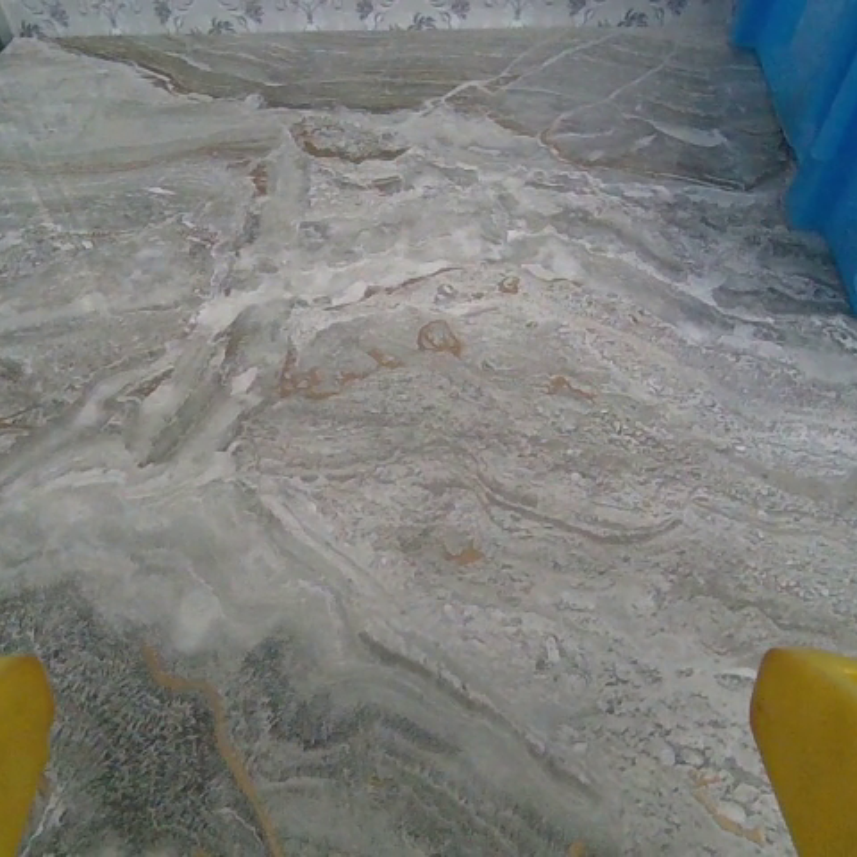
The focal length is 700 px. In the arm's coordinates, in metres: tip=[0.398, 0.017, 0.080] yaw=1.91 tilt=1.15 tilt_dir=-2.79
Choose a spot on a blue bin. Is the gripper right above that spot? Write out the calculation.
Blue bin: at (856, 70)
Where the gripper would land: (406, 803)
Error right in the picture ≈ 0.142 m
Error up in the picture ≈ 0.189 m
Picture right, in the arm's axes = (cos(yaw), sin(yaw)) = (cos(1.91), sin(1.91)) = (-0.333, 0.943)
Picture up, in the arm's axes = (-sin(yaw), cos(yaw)) = (-0.943, -0.333)
Move = error right × picture right + error up × picture up = 0.142 × (-0.333, 0.943) + 0.189 × (-0.943, -0.333) = (-0.226, 0.071) m
Goal = tip + move = (0.398, 0.017) + (-0.226, 0.071) = (0.172, 0.088) m
Length of the move = √((-0.226)² + 0.071²) = 0.237 m
Lined up (within 0.02 m)? 0.237 ≥ 0.02, so no
